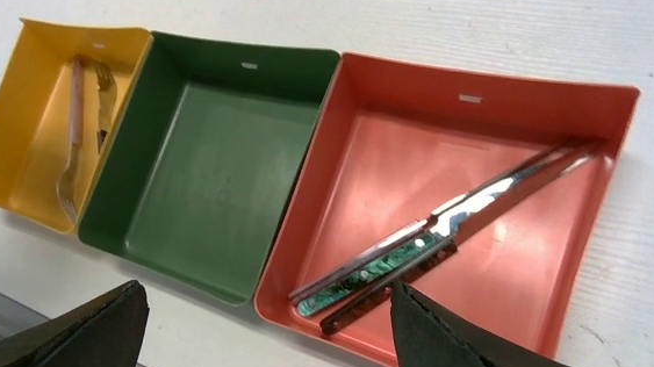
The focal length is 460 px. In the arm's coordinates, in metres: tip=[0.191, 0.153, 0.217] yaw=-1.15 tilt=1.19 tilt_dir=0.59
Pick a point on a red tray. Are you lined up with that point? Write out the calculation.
Red tray: pixel (409, 136)
Going straight down, the gripper lands at: (386, 333)
Gap right in the image ≈ 0.027 m
Gap up in the image ≈ 0.152 m
Image right, in the arm's axes = (cos(yaw), sin(yaw)) = (cos(-1.15), sin(-1.15)) = (0.408, -0.913)
Image up, in the arm's axes = (-sin(yaw), cos(yaw)) = (0.913, 0.408)
Move = gap right × image right + gap up × image up = 0.027 × (0.408, -0.913) + 0.152 × (0.913, 0.408) = (0.150, 0.037) m
Goal = tip + move = (0.191, 0.153) + (0.150, 0.037) = (0.341, 0.190) m
Distance to move = √(0.150² + 0.037²) = 0.154 m
Lined up (within 0.02 m)? 0.154 ≥ 0.02, so no
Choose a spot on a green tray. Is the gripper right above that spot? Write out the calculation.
Green tray: pixel (192, 193)
Going straight down, the gripper lands at: (386, 333)
Gap right in the image ≈ -0.173 m
Gap up in the image ≈ 0.131 m
Image right, in the arm's axes = (cos(yaw), sin(yaw)) = (cos(-1.15), sin(-1.15)) = (0.408, -0.913)
Image up, in the arm's axes = (-sin(yaw), cos(yaw)) = (0.913, 0.408)
Move = gap right × image right + gap up × image up = -0.173 × (0.408, -0.913) + 0.131 × (0.913, 0.408) = (0.049, 0.211) m
Goal = tip + move = (0.191, 0.153) + (0.049, 0.211) = (0.240, 0.364) m
Distance to move = √(0.049² + 0.211²) = 0.217 m
Lined up (within 0.02 m)? 0.217 ≥ 0.02, so no
